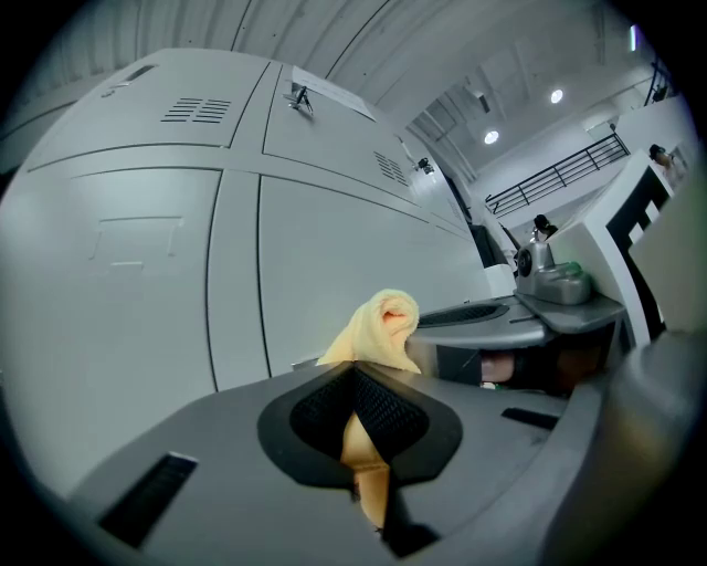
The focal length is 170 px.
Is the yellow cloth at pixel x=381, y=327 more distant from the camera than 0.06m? yep
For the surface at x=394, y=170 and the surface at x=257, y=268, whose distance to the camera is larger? The surface at x=394, y=170 is more distant.
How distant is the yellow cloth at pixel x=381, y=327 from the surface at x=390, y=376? Somewhere around 0.031m.
